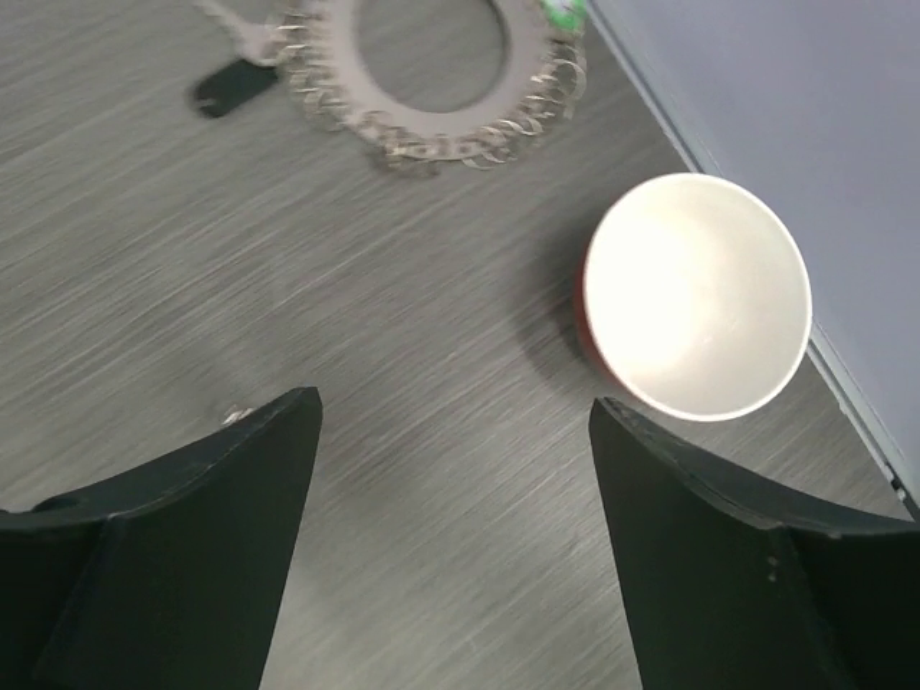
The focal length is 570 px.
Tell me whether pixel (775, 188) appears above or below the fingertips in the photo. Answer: Above
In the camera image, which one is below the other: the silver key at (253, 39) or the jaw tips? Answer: The jaw tips
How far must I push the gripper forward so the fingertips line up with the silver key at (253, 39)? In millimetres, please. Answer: 235 millimetres
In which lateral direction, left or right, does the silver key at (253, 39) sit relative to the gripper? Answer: Left
